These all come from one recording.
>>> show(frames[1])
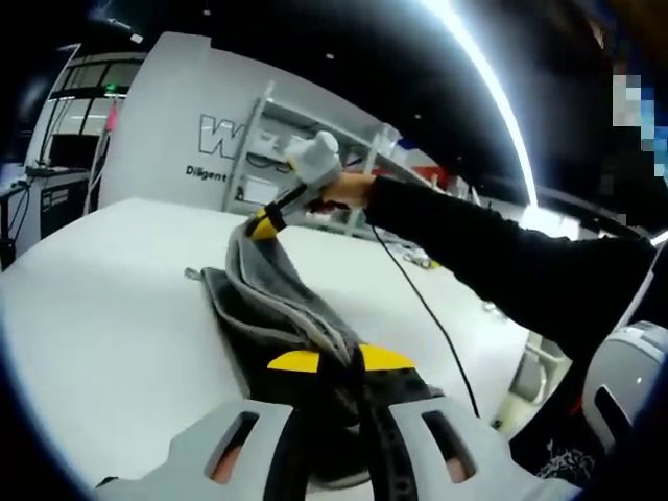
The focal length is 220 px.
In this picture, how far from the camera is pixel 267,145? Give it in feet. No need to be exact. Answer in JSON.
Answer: {"answer_ft": 7}
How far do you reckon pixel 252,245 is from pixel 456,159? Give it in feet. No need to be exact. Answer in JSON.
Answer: {"answer_ft": 16}
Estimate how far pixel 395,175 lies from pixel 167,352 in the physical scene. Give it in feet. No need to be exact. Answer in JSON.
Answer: {"answer_ft": 13}
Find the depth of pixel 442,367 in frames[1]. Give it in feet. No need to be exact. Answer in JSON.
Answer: {"answer_ft": 1}
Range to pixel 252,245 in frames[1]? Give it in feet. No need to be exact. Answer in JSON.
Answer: {"answer_ft": 1}
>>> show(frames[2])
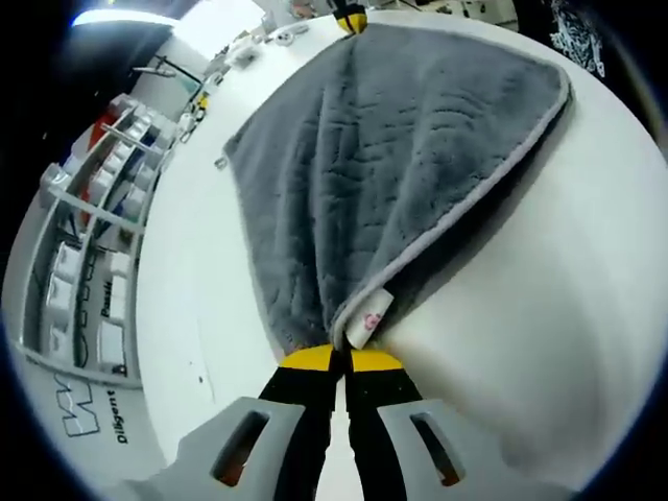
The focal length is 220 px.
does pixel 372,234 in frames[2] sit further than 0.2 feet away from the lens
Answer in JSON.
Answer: {"answer": true}
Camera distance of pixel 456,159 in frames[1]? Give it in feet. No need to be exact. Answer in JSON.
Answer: {"answer_ft": 13}
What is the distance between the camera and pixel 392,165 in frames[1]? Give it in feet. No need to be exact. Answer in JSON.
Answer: {"answer_ft": 10}
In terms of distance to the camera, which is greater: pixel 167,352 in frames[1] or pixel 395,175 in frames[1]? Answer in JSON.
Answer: {"answer": "pixel 395,175 in frames[1]"}
